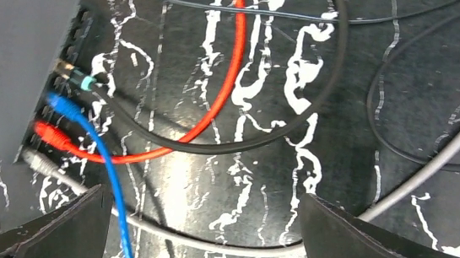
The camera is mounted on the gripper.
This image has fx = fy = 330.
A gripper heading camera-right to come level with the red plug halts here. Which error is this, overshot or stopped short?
overshot
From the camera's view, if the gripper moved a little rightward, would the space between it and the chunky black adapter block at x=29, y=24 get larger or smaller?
larger
